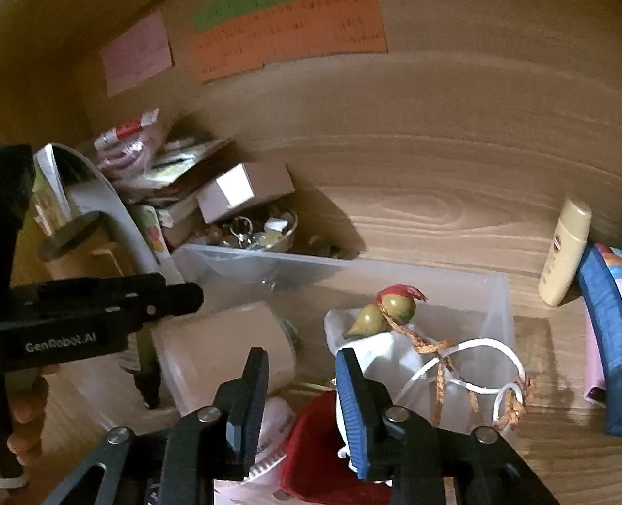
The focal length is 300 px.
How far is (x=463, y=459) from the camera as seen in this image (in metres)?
0.06

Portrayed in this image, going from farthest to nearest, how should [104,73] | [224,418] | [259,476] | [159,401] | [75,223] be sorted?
[104,73], [75,223], [159,401], [259,476], [224,418]

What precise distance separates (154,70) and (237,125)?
14.7cm

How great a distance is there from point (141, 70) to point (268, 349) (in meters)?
0.38

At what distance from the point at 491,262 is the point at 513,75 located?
18.9 cm

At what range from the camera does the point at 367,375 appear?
0.409 ft

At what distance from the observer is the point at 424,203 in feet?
0.90

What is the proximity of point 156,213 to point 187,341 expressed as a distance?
0.18 m

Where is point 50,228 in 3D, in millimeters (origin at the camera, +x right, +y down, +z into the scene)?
(-327, -43, 271)

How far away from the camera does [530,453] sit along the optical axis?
121 millimetres

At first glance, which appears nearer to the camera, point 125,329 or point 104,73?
point 125,329

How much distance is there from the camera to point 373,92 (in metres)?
0.24

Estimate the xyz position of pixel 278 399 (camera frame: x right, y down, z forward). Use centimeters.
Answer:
(-1.7, 7.6, 14.2)

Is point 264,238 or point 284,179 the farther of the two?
point 284,179

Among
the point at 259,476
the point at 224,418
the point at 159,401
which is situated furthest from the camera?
the point at 159,401

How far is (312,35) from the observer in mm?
222

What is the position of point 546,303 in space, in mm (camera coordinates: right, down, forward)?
(231, 42, 224)

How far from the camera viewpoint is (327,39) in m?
0.22

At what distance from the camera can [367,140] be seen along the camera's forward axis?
0.27m

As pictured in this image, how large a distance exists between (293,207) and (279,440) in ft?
0.84

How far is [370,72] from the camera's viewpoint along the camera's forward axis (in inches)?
8.94

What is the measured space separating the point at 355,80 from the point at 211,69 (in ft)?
0.52
